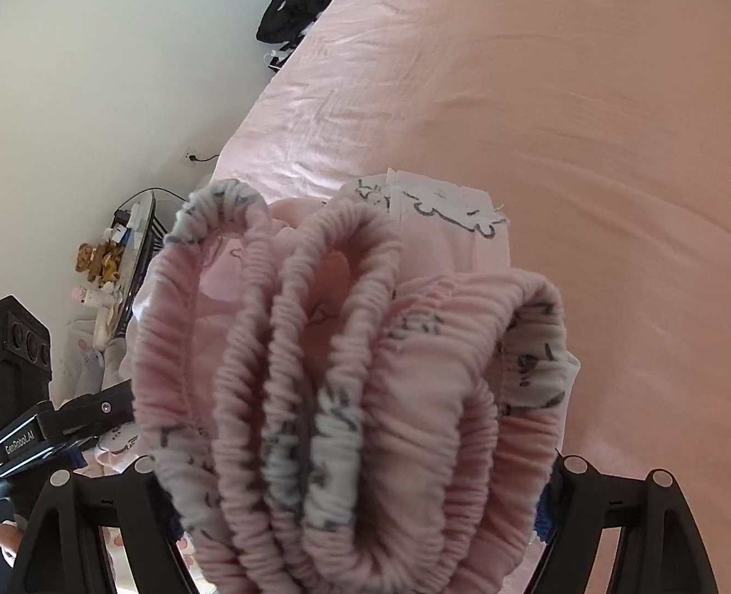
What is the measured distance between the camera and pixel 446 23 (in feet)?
0.97

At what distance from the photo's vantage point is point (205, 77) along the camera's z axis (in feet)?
4.14

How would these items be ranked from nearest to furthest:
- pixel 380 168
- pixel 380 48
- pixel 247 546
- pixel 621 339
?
pixel 247 546
pixel 621 339
pixel 380 168
pixel 380 48

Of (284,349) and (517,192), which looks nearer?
(284,349)

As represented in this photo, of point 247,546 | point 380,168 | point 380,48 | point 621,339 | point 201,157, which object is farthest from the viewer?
point 201,157

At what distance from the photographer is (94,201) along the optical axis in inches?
46.40

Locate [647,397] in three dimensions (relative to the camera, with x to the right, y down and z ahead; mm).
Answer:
(143, 50, 124)

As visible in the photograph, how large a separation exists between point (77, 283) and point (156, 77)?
1.06 m

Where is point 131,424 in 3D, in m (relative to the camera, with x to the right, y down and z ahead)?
(-0.100, 0.054, 0.113)

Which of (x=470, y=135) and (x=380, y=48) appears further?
(x=380, y=48)

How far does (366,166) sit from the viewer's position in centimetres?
29.3

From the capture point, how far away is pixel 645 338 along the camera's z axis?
133 mm

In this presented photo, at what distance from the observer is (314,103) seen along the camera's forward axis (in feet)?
1.30

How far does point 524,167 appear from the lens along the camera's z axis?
202 mm

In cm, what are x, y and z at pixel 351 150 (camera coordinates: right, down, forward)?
(-1.4, -14.4, 31.4)

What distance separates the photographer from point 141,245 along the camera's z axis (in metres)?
0.94

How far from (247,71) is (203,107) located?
0.29 meters

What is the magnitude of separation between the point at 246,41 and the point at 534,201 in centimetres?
178.6

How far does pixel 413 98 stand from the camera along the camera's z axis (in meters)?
0.29

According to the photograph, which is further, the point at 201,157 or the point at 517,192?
the point at 201,157

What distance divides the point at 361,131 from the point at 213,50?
1.55 metres

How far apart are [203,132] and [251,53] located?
0.48 meters

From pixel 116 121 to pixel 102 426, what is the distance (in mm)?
1664
